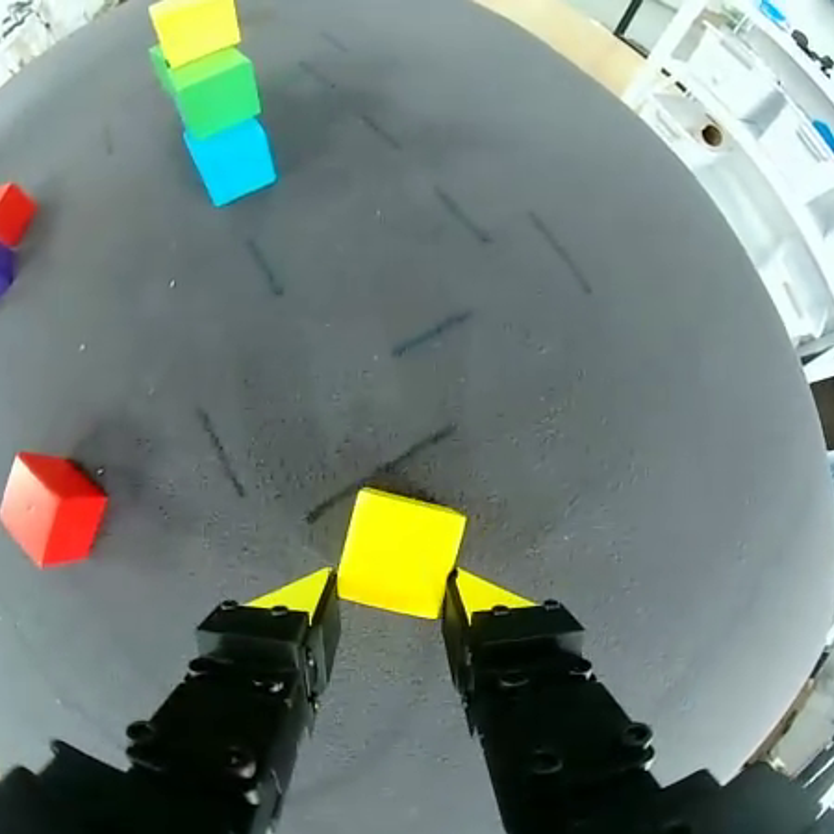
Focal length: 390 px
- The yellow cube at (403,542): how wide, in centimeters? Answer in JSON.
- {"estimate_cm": 2.9}
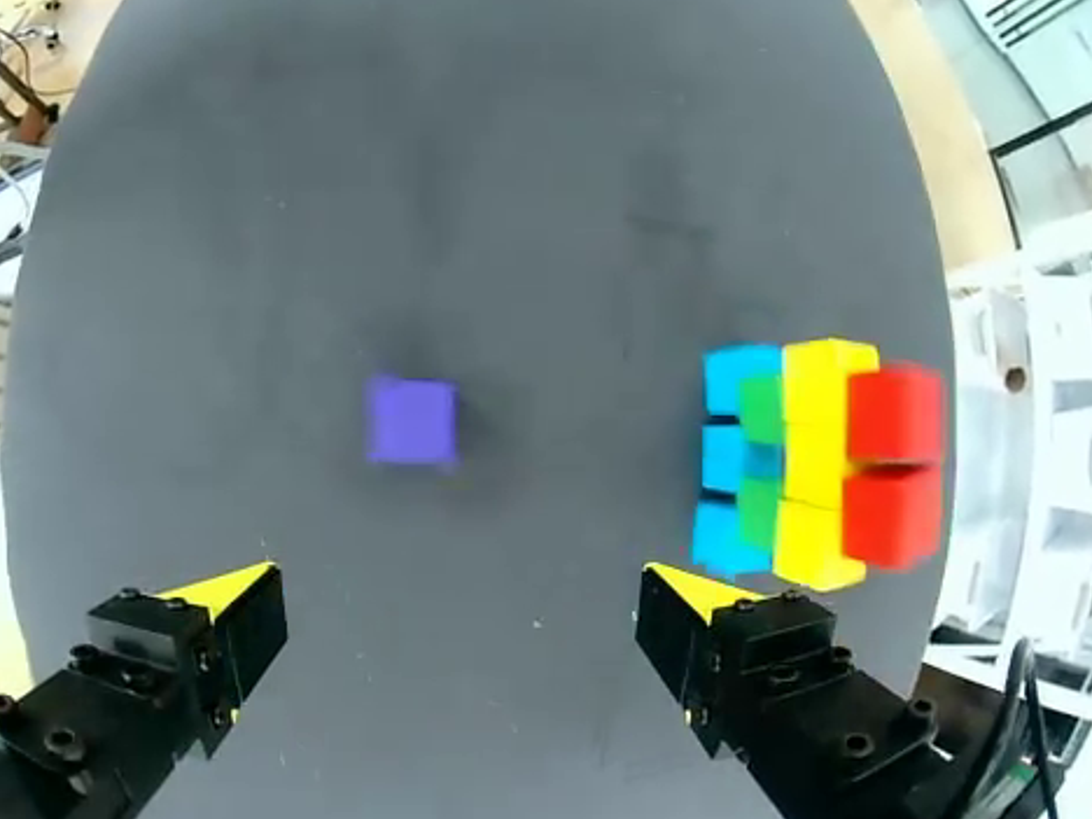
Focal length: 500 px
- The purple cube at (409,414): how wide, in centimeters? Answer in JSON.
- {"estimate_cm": 3.0}
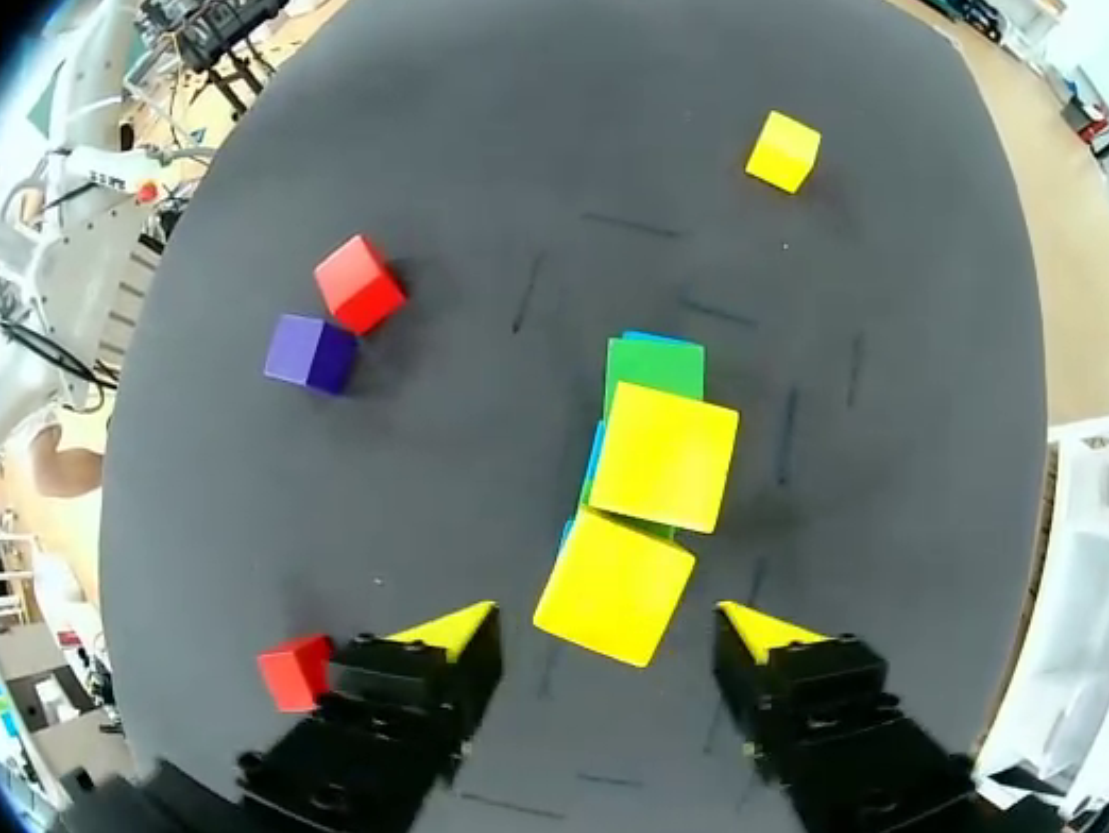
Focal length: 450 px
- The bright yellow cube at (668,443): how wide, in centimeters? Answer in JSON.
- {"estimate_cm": 2.9}
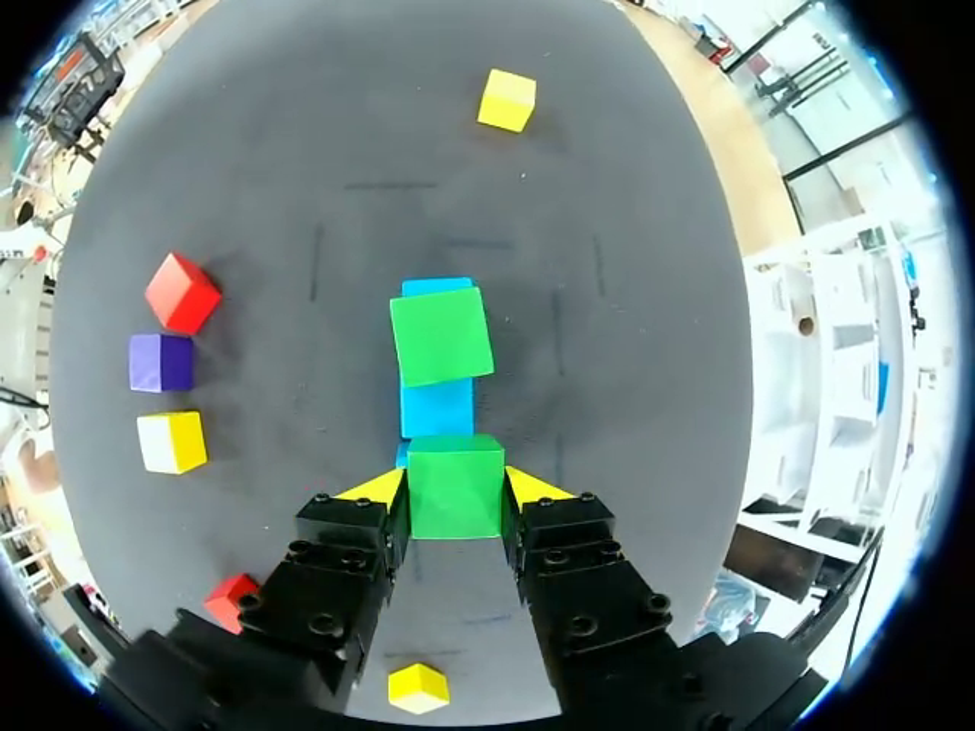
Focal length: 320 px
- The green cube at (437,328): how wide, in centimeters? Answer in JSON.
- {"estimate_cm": 2.9}
